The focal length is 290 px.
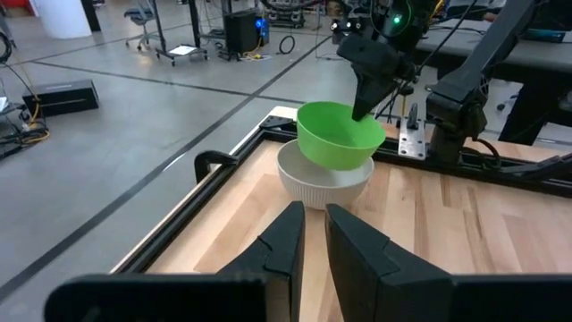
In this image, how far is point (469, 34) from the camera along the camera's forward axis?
87.1 cm

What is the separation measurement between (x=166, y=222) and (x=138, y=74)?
3796 mm

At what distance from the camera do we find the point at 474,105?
1.526 ft

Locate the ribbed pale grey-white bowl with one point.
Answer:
(323, 182)

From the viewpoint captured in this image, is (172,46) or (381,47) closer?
(381,47)

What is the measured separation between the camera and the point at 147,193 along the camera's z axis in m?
1.778

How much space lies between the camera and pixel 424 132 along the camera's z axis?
63.3cm

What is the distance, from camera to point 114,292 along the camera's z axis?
0.115 ft

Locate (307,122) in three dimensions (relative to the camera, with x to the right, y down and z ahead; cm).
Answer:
(2.6, -5.8, 41.3)

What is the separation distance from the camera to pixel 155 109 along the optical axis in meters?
2.772

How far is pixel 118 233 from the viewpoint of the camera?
4.992 feet

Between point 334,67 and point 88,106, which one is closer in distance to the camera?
point 88,106

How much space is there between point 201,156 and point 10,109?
303.5cm

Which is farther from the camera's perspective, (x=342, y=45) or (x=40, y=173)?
(x=40, y=173)

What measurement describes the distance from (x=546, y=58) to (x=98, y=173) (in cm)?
231.6

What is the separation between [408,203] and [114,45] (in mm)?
5440

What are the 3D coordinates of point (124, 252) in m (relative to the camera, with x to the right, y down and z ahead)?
(-0.808, 0.437, 1.417)

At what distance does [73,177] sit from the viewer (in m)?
1.912
